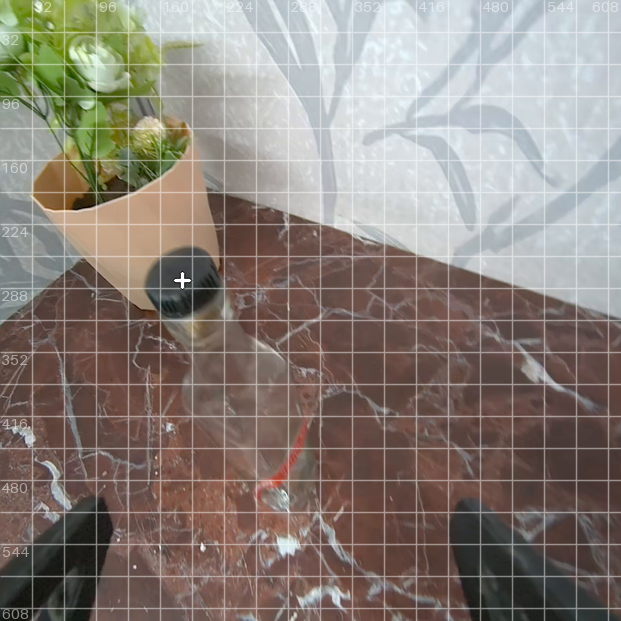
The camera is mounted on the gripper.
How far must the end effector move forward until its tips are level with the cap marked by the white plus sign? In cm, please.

6.1 centimeters

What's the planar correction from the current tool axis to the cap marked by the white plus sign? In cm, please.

left by 3.7 centimeters / up by 3.8 centimeters

